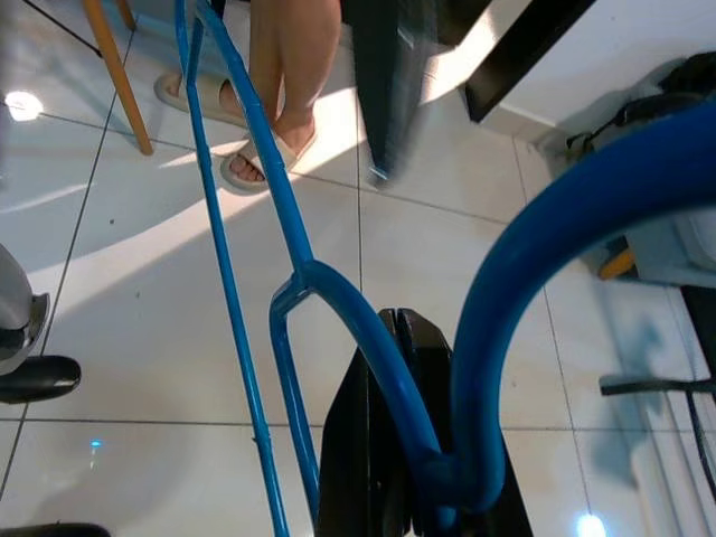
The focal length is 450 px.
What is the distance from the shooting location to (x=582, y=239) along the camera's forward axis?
0.063 meters

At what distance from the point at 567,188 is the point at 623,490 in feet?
3.956

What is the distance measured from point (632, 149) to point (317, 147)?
3.447ft

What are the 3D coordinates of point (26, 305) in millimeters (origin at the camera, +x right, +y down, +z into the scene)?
(-401, 55, 546)

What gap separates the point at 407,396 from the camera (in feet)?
0.224

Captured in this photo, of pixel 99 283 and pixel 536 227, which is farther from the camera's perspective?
pixel 99 283

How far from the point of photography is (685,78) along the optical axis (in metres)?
1.117

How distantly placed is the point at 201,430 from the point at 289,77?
62.3cm

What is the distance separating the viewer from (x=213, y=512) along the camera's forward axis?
70.0 cm

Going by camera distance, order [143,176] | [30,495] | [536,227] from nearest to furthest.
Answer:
[536,227]
[30,495]
[143,176]

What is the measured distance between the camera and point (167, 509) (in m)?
0.681

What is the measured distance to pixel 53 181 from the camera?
2.604ft

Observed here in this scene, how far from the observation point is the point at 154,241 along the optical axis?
2.716 feet

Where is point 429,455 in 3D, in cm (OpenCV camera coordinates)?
(1.0, 2.8, 6.5)

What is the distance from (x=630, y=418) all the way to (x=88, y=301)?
1193 millimetres

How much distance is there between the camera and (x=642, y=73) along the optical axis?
3.725 ft

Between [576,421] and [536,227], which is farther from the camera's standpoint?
[576,421]

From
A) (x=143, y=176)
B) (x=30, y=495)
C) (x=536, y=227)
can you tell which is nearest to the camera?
(x=536, y=227)

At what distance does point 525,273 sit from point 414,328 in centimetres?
3.4

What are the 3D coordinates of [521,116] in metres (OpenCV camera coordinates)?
(0.455, -0.399, 1.262)

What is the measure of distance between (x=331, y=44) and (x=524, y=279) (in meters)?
0.778

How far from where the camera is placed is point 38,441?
0.653 metres

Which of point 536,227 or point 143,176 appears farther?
point 143,176
